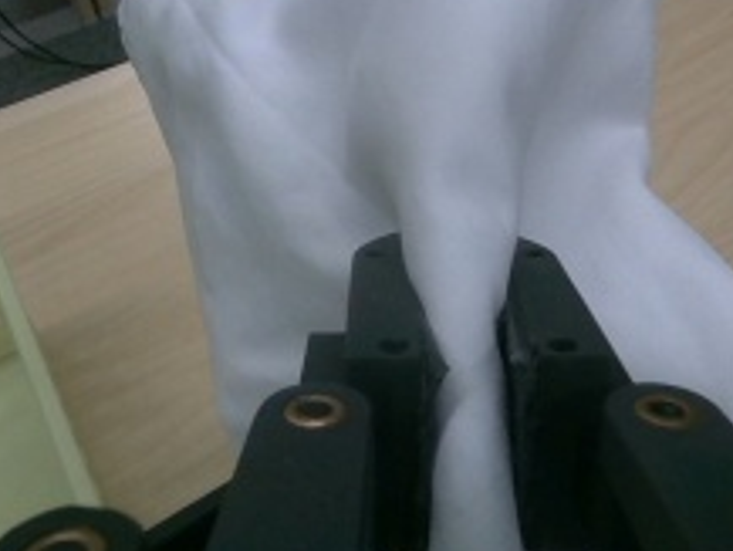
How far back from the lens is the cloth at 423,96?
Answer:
9.6 cm
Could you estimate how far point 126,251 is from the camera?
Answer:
35.2 cm
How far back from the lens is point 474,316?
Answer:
8.8 cm
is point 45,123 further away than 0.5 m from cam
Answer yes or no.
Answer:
No
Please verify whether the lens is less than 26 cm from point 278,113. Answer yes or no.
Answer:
Yes
